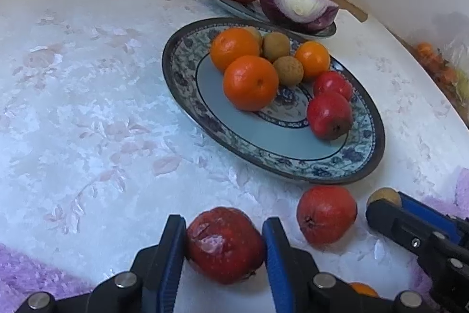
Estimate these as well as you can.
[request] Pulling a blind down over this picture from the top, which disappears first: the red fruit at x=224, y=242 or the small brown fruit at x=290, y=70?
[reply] The small brown fruit
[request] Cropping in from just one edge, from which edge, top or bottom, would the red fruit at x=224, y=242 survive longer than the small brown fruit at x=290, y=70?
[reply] Top
